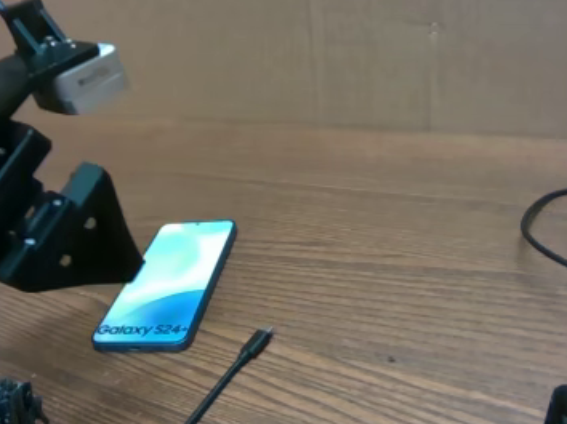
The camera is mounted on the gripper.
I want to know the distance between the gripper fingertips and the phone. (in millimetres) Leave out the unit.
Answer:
311
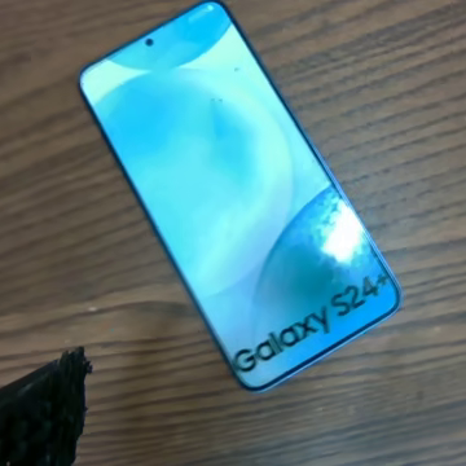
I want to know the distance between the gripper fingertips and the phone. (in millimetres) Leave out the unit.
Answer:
96
